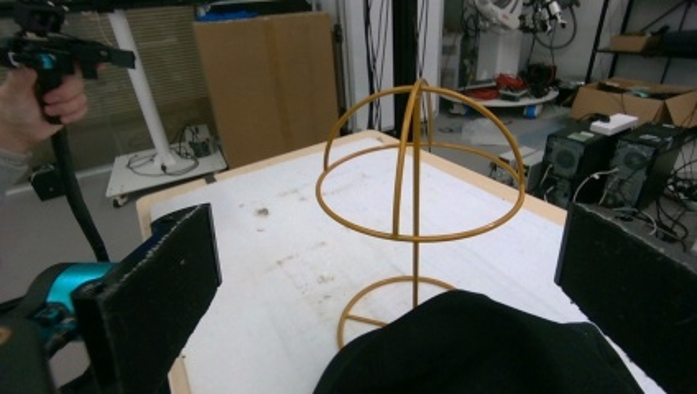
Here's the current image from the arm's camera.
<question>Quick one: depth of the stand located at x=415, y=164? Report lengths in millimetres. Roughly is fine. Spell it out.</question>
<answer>Two hundred seventy-six millimetres</answer>
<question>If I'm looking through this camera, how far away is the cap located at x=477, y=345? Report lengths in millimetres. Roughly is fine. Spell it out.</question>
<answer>One hundred eighty-one millimetres</answer>
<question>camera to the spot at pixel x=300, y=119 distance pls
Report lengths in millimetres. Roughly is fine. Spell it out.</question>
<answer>Two thousand two hundred twenty-seven millimetres</answer>
